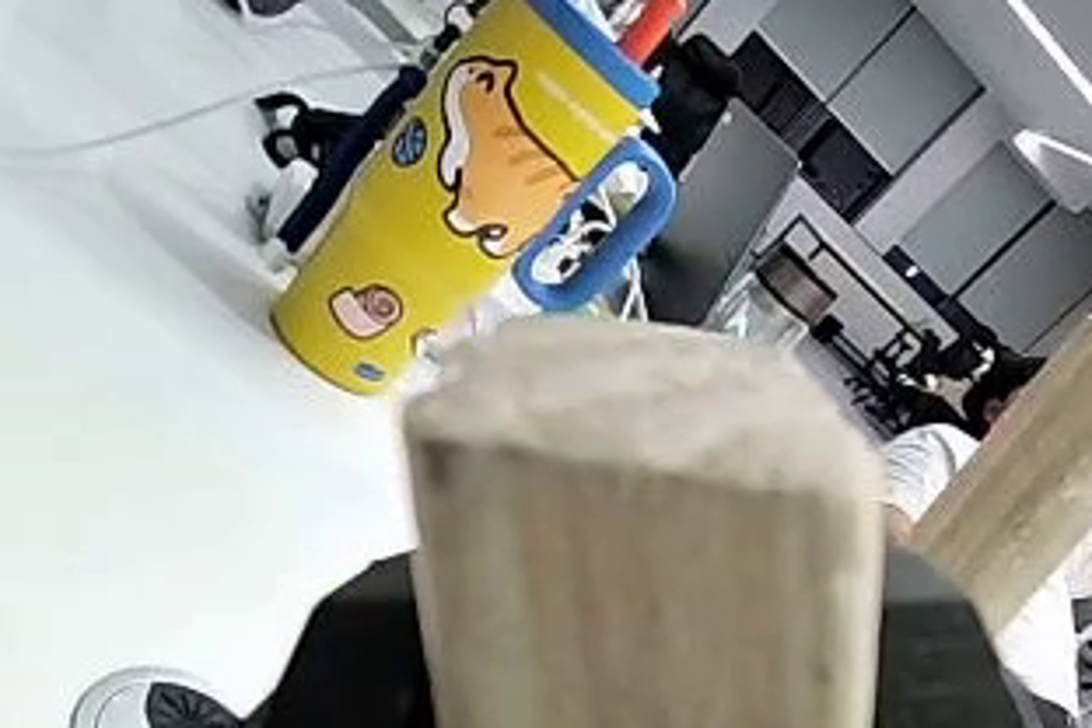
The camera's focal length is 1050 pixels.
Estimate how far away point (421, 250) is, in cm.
48.0
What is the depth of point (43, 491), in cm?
31.6
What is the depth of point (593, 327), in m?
0.07
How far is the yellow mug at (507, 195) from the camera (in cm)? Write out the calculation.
Real size ~ 19.9 cm
Opposite edges: (351, 388), (621, 57)
Size in pixels = sqrt((621 - 351)**2 + (388 - 57)**2) = 427 px
Distance = focal length * real size / size in pixels = 1050 * 19.9 / 427 = 48.9 cm
